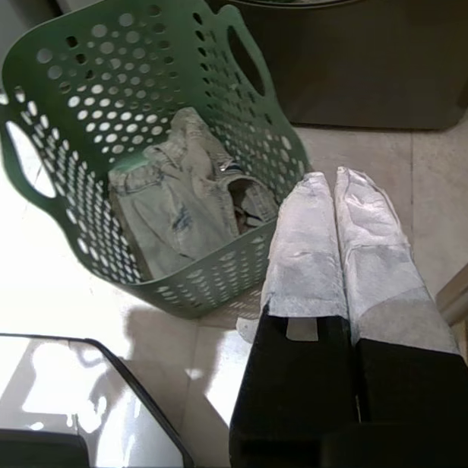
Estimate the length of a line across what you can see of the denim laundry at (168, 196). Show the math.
Actual size ≈ 21.2 cm
Opposite edges: (122, 222), (234, 160)
Size in pixels = √((234 − 122)² + (222 − 160)²) = 128 px
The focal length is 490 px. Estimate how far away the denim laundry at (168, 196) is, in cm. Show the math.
Distance = focal length × actual size / size in pixels = 490 × 21.2 / 128 = 81.2 cm
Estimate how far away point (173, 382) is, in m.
0.737
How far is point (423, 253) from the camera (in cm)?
84.6
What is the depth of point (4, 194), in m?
0.864
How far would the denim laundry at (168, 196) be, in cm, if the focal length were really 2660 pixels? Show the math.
Distance = focal length × actual size / size in pixels = 2660 × 21.2 / 128 = 440.6 cm
